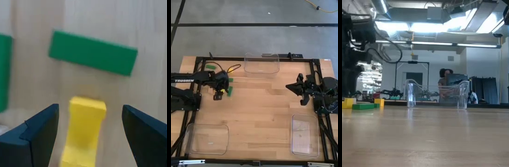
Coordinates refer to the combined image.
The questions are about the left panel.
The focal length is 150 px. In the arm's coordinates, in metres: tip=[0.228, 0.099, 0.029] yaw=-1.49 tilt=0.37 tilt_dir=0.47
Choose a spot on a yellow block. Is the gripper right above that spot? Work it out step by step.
Yellow block: pixel (85, 123)
Spot straight below the gripper: (92, 106)
Error right in the image ≈ -0.007 m
Error up in the image ≈ -0.014 m
Image right, in the arm's axes = (cos(yaw), sin(yaw)) = (cos(-1.49), sin(-1.49)) = (0.081, -0.997)
Image up, in the arm's axes = (-sin(yaw), cos(yaw)) = (0.997, 0.081)
Move = error right × image right + error up × image up = -0.007 × (0.081, -0.997) + (-0.014) × (0.997, 0.081) = (-0.015, 0.006) m
New position = tip + move = (0.228, 0.099) + (-0.015, 0.006) = (0.213, 0.105) m
Distance to move = √((-0.015)² + 0.006²) = 0.016 m
Lined up (within 0.02 m)? 0.016 < 0.02, so yes
